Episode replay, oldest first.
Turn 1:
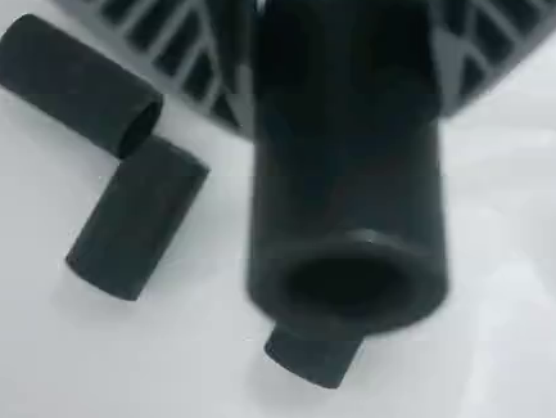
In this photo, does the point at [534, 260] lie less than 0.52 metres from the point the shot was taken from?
yes
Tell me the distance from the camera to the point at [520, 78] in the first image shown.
approximately 0.252 metres
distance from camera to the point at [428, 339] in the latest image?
approximately 0.251 metres
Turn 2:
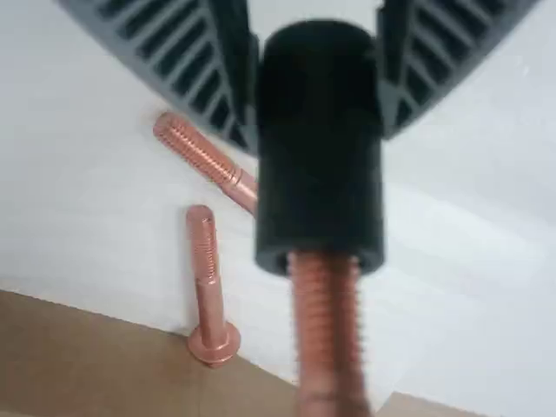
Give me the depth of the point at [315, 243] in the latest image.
approximately 0.069 metres
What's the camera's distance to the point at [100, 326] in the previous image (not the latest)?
approximately 0.261 metres
